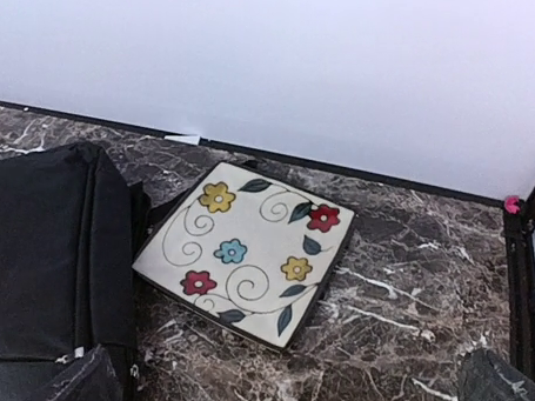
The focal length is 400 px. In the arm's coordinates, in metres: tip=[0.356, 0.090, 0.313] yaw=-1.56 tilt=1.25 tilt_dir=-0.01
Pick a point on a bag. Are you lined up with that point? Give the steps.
Bag: at (6, 271)
Where the gripper would land if lowered straight down: below the image
Error right in the image: about -0.279 m
Error up in the image: about 0.141 m
Image right, in the arm's axes = (cos(yaw), sin(yaw)) = (cos(-1.56), sin(-1.56)) = (0.011, -1.000)
Image up, in the arm's axes = (-sin(yaw), cos(yaw)) = (1.000, 0.011)
Move = error right * image right + error up * image up = -0.279 * (0.011, -1.000) + 0.141 * (1.000, 0.011) = (0.138, 0.281) m
Goal = tip + move = (0.356, 0.090) + (0.138, 0.281) = (0.494, 0.371) m
Length of the move = sqrt(0.138^2 + 0.281^2) = 0.313 m
Lined up (within 0.02 m)? 0.313 >= 0.02, so no
